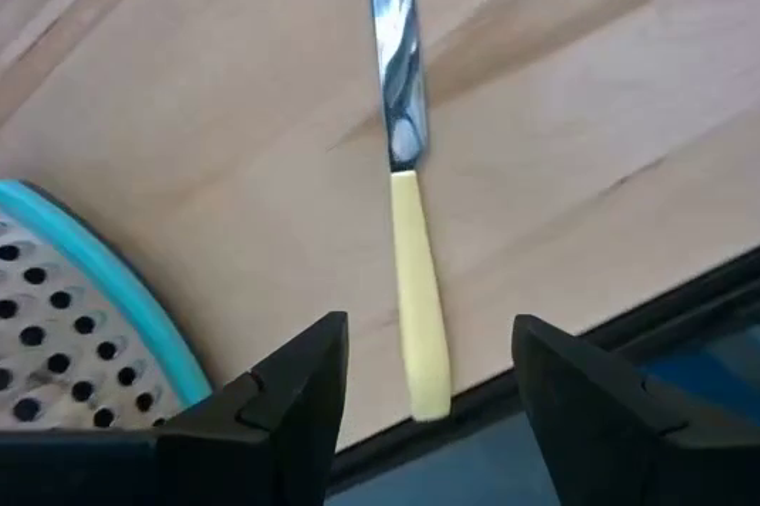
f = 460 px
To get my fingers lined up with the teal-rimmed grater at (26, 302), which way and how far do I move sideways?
0.138 metres to the left
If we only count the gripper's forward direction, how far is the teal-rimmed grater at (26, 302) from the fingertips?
0.050 metres
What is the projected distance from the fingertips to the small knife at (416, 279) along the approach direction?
0.077 metres
